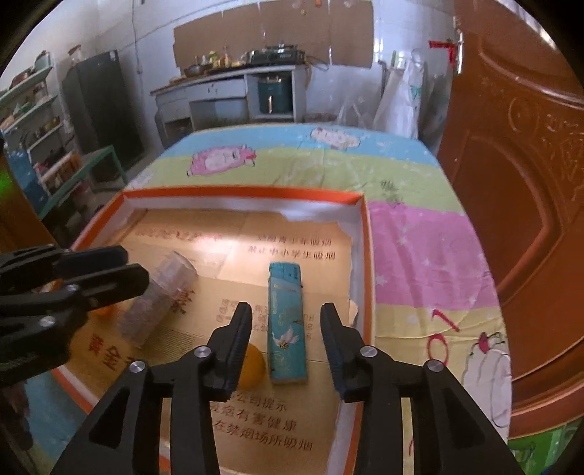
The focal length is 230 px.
The 3D distance between the striped pastel cloth seen at [420, 256] and the orange round cap seen at [252, 365] comes to 17 centimetres.
The distance separating the bottle seen at [157, 300] and the teal lighter seen at [287, 322] is roughly 9 centimetres.
Between the kitchen counter seen at [226, 88] and the bottle seen at [157, 300], the one closer to the camera is the bottle.
The orange round cap seen at [252, 365] appears at a camera distance of 12 centimetres.
Between the striped pastel cloth seen at [420, 256] and the spot at [344, 346], the one more in the foreground is the spot at [344, 346].
Of the teal lighter seen at [287, 322] and the spot at [334, 324], the one nearer the lens is the spot at [334, 324].
